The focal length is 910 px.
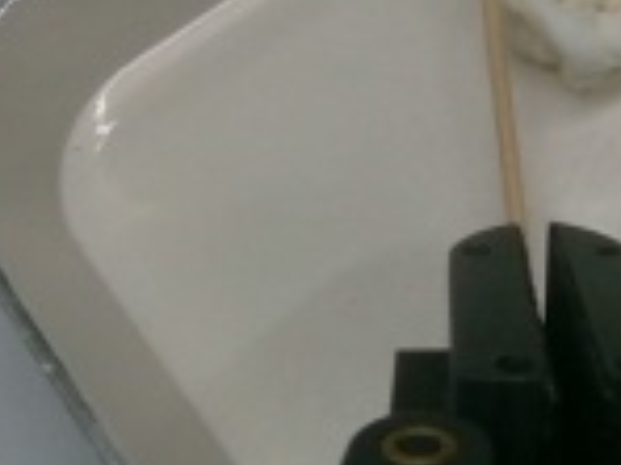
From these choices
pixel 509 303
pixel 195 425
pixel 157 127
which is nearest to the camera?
pixel 509 303

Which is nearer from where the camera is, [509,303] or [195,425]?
[509,303]

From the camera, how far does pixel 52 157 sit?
136 mm

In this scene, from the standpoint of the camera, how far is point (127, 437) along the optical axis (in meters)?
0.106

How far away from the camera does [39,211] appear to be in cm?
13.0

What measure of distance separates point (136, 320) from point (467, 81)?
5.7 cm

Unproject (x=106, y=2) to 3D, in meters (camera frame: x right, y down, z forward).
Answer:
(-0.028, -0.033, 0.136)

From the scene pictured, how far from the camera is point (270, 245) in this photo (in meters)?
0.127

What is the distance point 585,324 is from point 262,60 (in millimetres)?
75

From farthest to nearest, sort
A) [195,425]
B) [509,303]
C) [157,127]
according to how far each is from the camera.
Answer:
[157,127] → [195,425] → [509,303]

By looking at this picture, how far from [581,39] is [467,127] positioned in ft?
0.065

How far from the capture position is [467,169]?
0.125 metres

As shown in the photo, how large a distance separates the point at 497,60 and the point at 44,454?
0.269 ft

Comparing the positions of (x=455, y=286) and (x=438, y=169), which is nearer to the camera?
(x=455, y=286)

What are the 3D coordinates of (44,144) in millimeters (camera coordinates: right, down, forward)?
(-37, -12, 135)

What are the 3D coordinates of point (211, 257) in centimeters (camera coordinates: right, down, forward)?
(-1.3, 0.3, 12.7)

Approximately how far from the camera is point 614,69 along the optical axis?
0.400 ft

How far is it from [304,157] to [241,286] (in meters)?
0.021

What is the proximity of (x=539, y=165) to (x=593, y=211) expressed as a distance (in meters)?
0.010

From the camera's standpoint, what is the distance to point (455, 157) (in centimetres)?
12.6

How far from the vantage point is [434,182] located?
0.125m

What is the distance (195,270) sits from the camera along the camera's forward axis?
5.01 inches
